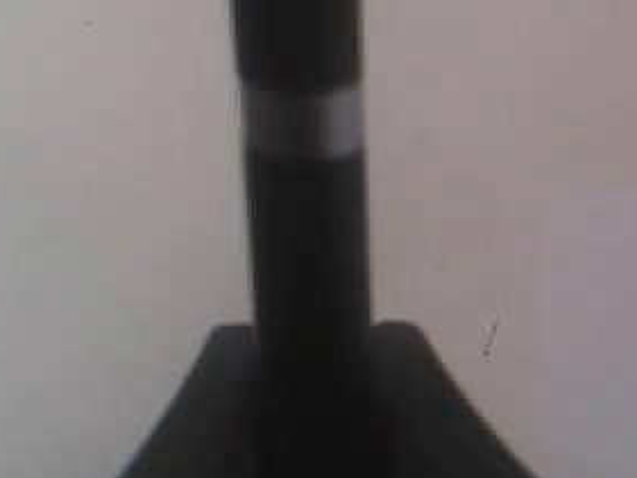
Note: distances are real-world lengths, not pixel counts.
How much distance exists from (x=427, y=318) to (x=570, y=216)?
71 millimetres

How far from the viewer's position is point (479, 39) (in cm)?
52.8

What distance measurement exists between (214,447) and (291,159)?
25mm

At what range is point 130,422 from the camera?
47.1 cm

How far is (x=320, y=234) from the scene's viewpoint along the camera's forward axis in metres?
0.093

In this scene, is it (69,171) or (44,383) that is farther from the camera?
(69,171)

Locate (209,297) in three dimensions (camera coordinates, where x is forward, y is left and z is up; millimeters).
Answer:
(496, 48, -26)

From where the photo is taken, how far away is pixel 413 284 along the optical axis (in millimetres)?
460

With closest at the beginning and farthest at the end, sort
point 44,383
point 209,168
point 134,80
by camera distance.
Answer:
point 44,383 < point 209,168 < point 134,80

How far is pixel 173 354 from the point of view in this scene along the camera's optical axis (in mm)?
484

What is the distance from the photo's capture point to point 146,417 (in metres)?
0.470

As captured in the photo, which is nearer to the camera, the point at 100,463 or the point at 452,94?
the point at 100,463

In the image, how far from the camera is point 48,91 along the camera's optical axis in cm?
62.8

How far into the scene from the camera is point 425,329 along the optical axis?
446 mm

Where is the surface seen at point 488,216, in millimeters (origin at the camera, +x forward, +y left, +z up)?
(467, -70, 10)

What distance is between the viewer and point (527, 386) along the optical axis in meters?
0.417

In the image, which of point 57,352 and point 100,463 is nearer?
point 100,463

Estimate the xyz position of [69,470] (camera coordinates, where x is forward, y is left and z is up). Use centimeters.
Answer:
(46.8, 10.2, -9.3)

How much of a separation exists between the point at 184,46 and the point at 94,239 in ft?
0.422

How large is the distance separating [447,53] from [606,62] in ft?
0.250

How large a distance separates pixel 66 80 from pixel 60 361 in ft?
0.630

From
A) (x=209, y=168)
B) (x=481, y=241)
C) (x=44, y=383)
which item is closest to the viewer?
(x=481, y=241)

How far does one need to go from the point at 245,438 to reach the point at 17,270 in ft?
1.554
